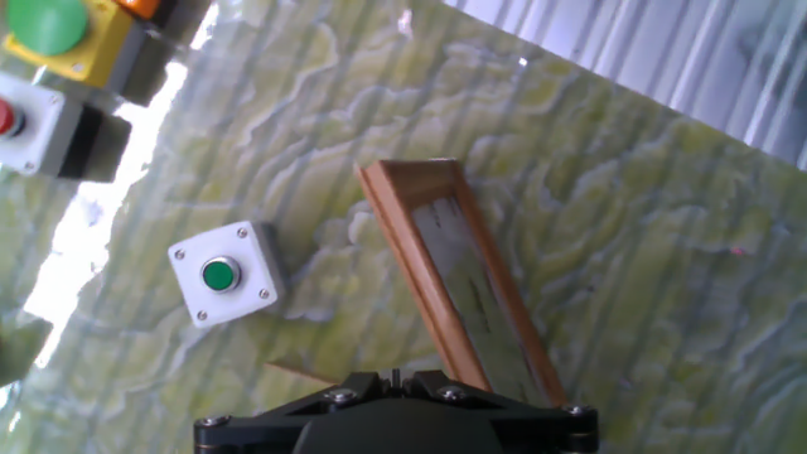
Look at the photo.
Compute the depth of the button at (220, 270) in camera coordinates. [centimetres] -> 44.8 centimetres
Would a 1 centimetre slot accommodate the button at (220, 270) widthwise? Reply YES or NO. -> NO
